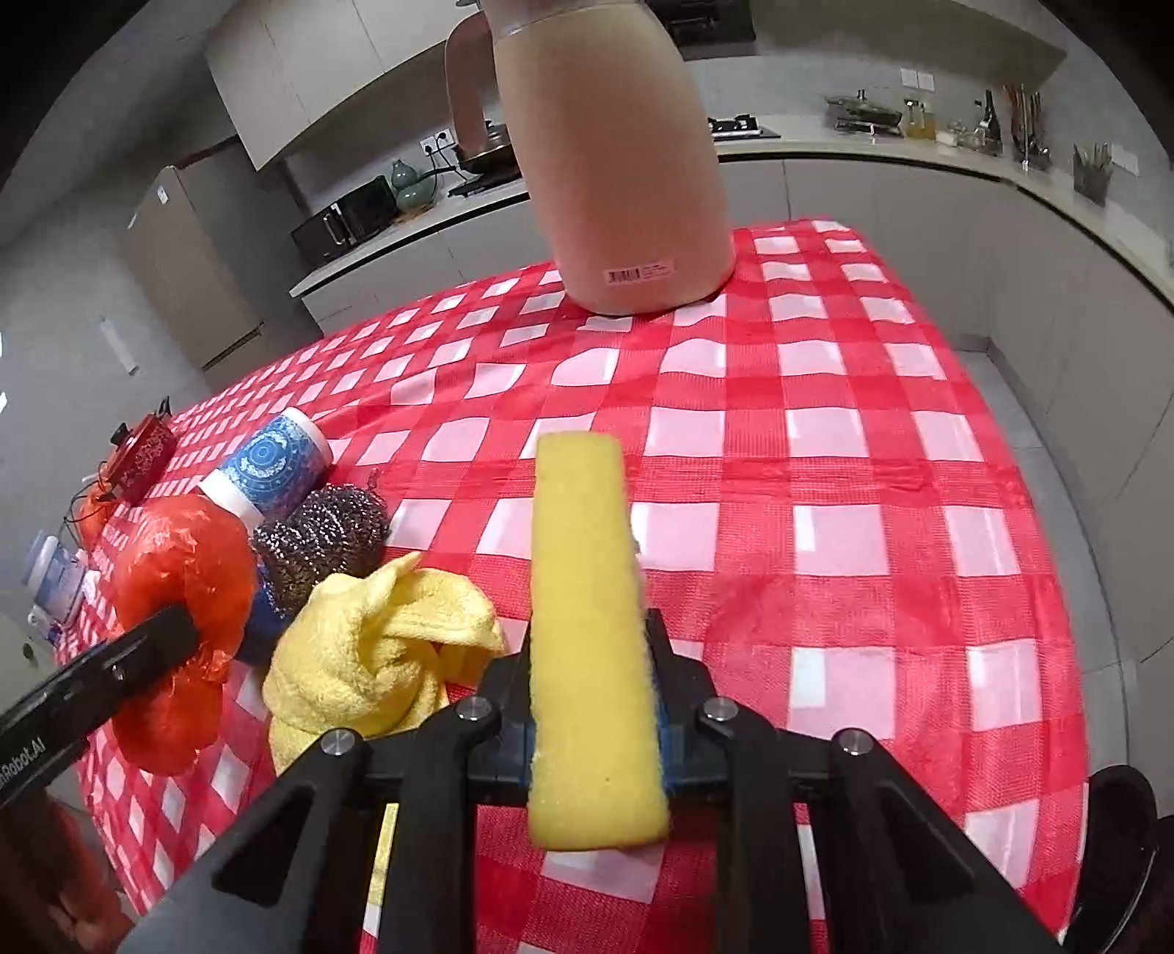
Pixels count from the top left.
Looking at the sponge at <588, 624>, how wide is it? 23 millimeters
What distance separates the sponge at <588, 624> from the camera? 85 millimeters
